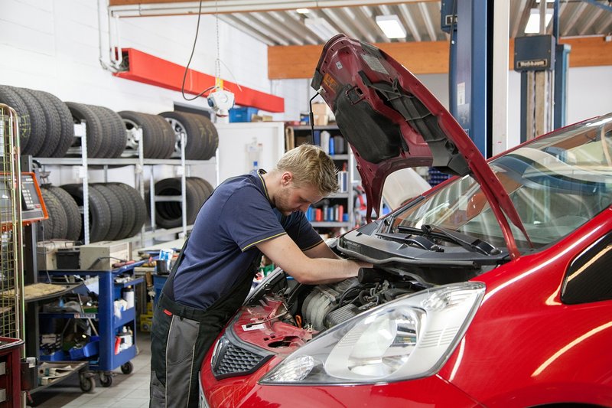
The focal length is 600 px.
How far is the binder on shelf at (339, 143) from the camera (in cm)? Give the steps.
Endpoints: (339, 134), (339, 154)
Actual size ≈ 26.3 cm
Apparent size = 154 − 134 = 20 px
Distance = focal length × actual size / apparent size = 600 × 26.3 / 20 = 789.0 cm
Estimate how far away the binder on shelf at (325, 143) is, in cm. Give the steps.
Endpoints: (325, 130), (325, 152)
Actual size ≈ 28.7 cm
Apparent size = 152 − 130 = 22 px
Distance = focal length × actual size / apparent size = 600 × 28.7 / 22 = 782.7 cm
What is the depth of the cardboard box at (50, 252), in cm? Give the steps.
Endpoints: (36, 246), (74, 246)
Actual size ≈ 26.7 cm
Apparent size = 74 − 36 = 38 px
Distance = focal length × actual size / apparent size = 600 × 26.7 / 38 = 421.6 cm
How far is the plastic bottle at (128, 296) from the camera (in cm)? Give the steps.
Endpoints: (128, 287), (128, 308)
Actual size ≈ 16.0 cm
Apparent size = 308 − 287 = 21 px
Distance = focal length × actual size / apparent size = 600 × 16.0 / 21 = 457.1 cm
